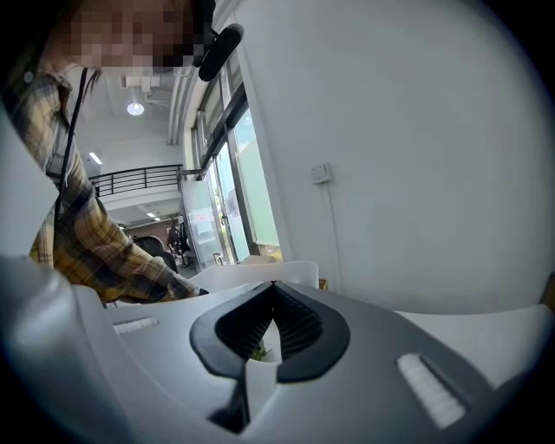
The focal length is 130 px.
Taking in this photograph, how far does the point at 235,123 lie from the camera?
168.3 centimetres

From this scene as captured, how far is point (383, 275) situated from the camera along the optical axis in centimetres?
42.1

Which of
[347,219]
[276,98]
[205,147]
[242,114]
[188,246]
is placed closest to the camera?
[347,219]

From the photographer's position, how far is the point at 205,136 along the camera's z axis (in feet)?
9.822

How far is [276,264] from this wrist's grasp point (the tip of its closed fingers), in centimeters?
26.1

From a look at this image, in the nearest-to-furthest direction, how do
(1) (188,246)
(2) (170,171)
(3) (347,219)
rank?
(3) (347,219)
(1) (188,246)
(2) (170,171)

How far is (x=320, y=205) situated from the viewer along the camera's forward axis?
1.983 ft

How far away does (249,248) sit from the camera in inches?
72.07

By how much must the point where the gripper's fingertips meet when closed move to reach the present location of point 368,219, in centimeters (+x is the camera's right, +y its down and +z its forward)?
(37.9, -4.3, 34.2)

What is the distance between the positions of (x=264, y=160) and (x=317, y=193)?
42.4cm

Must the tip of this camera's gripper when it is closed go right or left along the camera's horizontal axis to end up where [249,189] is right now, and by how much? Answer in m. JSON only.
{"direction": "left", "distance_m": 0.323}

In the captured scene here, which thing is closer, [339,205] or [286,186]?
[339,205]

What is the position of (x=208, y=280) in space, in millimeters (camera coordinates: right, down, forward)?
(-223, 216, 393)

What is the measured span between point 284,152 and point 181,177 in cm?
291.6

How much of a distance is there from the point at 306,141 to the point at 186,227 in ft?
9.678

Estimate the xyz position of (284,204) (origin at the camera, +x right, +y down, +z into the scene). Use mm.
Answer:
(59, -78, 781)

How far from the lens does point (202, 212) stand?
2.844m

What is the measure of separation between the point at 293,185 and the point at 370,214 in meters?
0.409

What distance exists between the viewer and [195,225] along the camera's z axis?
2712mm

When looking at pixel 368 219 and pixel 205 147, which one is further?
pixel 205 147

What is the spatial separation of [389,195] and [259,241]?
1.560m

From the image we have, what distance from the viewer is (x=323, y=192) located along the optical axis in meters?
0.581

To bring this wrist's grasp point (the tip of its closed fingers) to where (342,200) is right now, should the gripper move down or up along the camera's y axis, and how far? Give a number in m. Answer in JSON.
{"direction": "up", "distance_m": 0.123}

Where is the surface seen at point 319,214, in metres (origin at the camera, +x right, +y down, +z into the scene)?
(0.220, -0.013, 0.615)

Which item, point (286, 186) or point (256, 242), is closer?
point (286, 186)

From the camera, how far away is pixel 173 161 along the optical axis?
163.56 inches

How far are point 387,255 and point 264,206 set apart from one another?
50.50 inches
